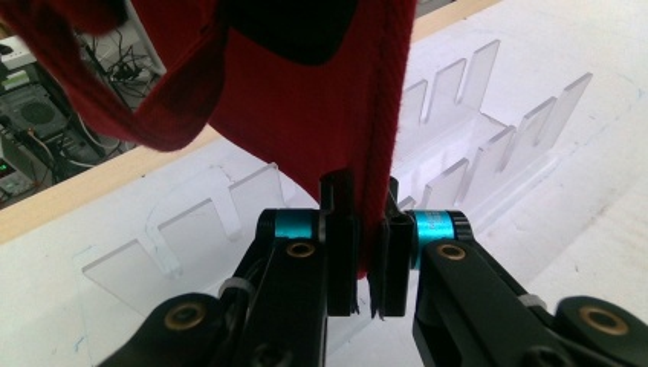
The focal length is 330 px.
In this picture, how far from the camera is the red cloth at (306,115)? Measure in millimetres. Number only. 107
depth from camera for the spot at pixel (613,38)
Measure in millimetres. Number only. 342
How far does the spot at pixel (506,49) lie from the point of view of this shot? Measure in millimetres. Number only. 349
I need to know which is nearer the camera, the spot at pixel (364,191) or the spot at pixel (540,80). spot at pixel (364,191)
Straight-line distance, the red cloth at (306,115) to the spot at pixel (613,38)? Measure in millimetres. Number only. 406
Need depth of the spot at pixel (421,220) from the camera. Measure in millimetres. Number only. 84
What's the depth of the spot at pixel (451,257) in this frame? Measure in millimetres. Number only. 71
